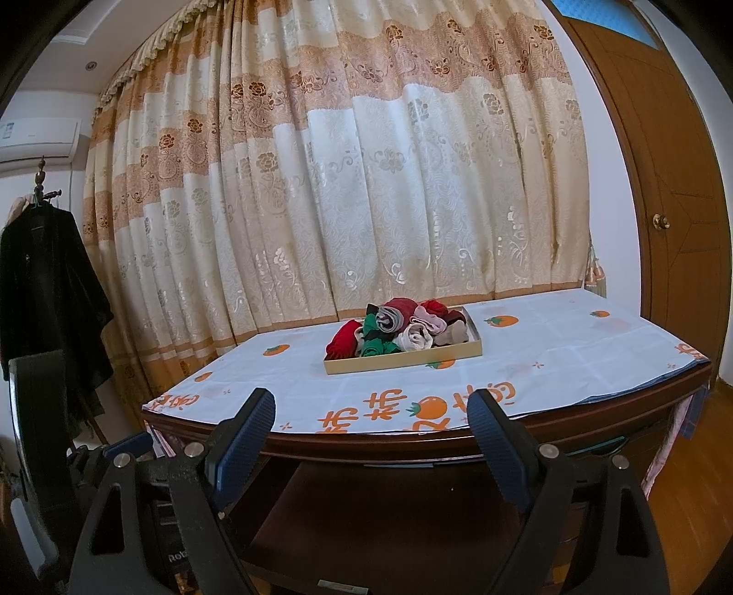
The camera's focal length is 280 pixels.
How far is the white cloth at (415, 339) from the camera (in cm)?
56.0
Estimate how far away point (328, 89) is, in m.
0.681
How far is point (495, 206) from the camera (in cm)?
70.3
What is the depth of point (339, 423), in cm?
37.5
